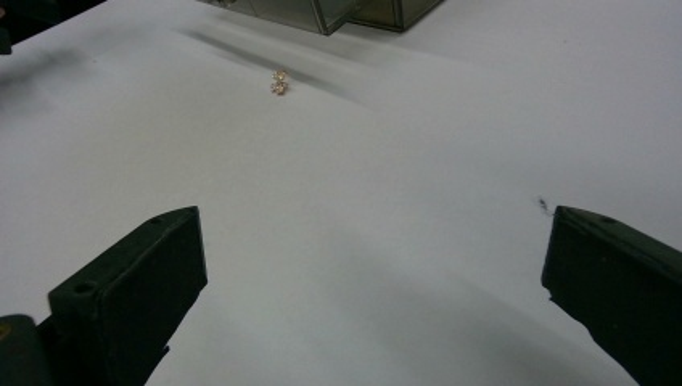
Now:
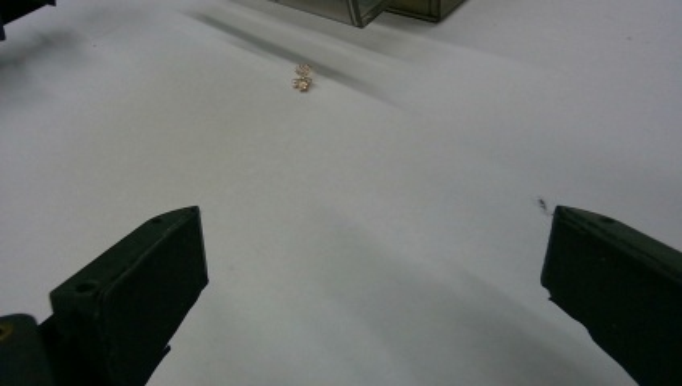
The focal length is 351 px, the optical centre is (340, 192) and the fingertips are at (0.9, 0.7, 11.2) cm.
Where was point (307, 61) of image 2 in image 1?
[284, 68]
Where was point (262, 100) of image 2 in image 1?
[244, 104]
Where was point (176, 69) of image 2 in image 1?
[168, 80]
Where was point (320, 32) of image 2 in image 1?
[298, 44]
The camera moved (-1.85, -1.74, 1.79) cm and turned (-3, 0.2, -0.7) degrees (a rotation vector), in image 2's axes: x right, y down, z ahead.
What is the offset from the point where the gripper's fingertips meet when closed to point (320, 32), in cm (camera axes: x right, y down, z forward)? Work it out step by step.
Same point in image 1: (298, 44)
Lens distortion: small
Corrected for the turn = (298, 44) rotated by (3, -0.2, 0.7) degrees = (298, 21)
Shift in x = 298 - 320 = -22 px
Pixels from centre = 298 - 340 = -42 px
Depth = (focal length * move right - pixels from centre * move ahead) / shift = (351 * (-1.85) - (-42) * 1.79) / (-22) = (-649.35 - (-75.18)) / (-22) = -574.17 / (-22) = 26.1 cm
Right of the camera = (x - centre x) * depth / focal length = (320 - 340) * 26.1 / 351 = -1.5 cm
Down from the camera = (y - centre y) * depth / focal length = (32 - 192) * 26.1 / 351 = -11.9 cm
Offset = (right, down, depth) - fingertips = (-1.5, -11.9, 26.1) - (0.9, 0.7, 11.2) = (-2.4, -12.6, 14.9) cm
Would closing now pinch that exact spot? no
